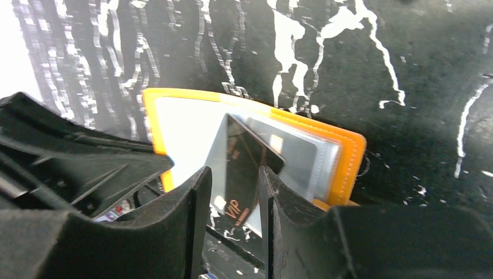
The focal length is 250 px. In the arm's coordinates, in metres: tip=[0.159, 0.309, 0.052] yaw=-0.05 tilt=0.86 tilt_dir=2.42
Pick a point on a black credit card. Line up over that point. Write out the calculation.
Black credit card: pixel (250, 154)
Where the gripper would land: (261, 157)
Offset right in the image ≈ -0.008 m
Offset up in the image ≈ 0.000 m
Image right, in the arm's axes = (cos(yaw), sin(yaw)) = (cos(-0.05), sin(-0.05)) = (0.999, -0.050)
Image up, in the arm's axes = (-sin(yaw), cos(yaw)) = (0.050, 0.999)
Move = offset right × image right + offset up × image up = -0.008 × (0.999, -0.050) + 0.000 × (0.050, 0.999) = (-0.008, 0.000) m
Goal = tip + move = (0.159, 0.309) + (-0.008, 0.000) = (0.151, 0.309) m
Length of the move = √((-0.008)² + 0.000²) = 0.008 m
Lined up already (within 0.02 m)? 0.008 < 0.02, so yes
